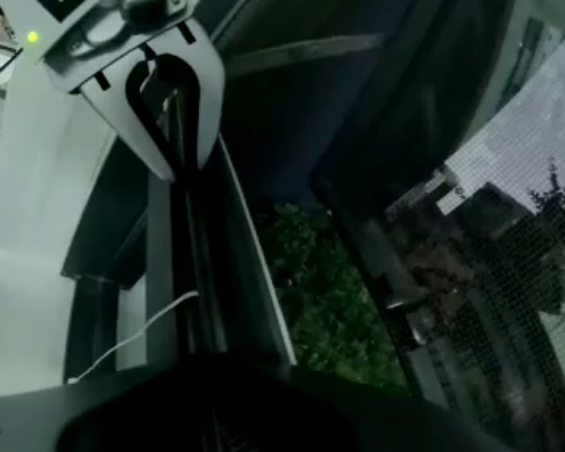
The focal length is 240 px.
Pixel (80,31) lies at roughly 83mm from the camera.
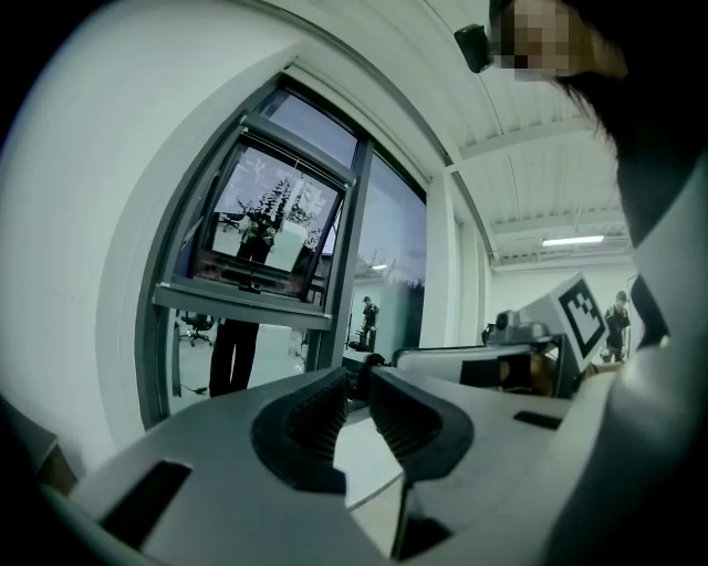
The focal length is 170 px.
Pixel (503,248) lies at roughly 2545mm from the camera.
